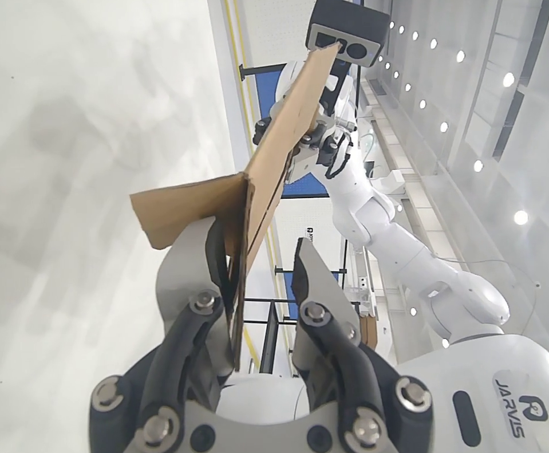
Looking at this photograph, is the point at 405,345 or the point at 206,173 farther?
the point at 405,345

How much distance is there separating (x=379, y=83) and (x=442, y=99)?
199.1 cm

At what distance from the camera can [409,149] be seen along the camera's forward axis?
615.3cm

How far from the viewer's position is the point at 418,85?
585.2 cm

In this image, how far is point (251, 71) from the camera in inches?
109.97

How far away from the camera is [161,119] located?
34.5cm

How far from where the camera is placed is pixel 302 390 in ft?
1.642

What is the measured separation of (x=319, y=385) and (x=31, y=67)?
25.7cm

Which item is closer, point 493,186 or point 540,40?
point 540,40

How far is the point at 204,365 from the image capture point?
77 millimetres

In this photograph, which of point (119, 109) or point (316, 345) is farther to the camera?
point (119, 109)

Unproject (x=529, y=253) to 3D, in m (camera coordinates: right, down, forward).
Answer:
(3.527, 0.370, 3.702)

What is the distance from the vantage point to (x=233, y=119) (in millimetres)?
2590

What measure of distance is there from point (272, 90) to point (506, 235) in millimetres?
3984

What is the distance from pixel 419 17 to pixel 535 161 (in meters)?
3.914

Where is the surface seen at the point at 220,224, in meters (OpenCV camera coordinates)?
(-0.024, -0.001, 0.119)

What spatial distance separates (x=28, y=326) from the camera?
16.9cm

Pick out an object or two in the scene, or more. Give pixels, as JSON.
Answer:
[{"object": "carton", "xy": [269, 168]}]
